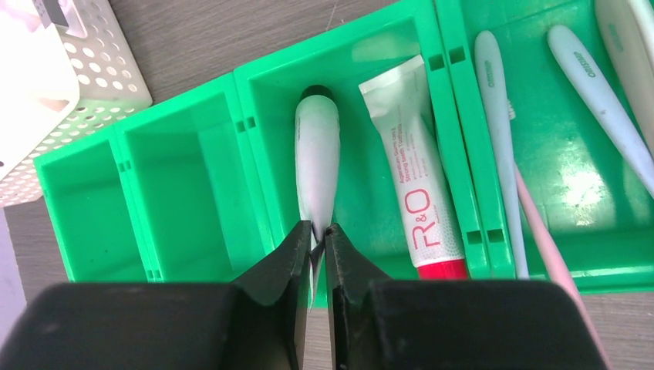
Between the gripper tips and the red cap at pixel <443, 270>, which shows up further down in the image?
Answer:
The red cap at pixel <443, 270>
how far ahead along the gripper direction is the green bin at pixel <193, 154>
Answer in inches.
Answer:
About 5.7 inches
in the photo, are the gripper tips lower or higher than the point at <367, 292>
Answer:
Higher
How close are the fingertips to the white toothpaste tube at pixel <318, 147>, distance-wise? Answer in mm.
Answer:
About 41 millimeters
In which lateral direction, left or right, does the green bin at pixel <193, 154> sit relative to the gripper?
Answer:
Left
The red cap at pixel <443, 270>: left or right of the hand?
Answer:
Right
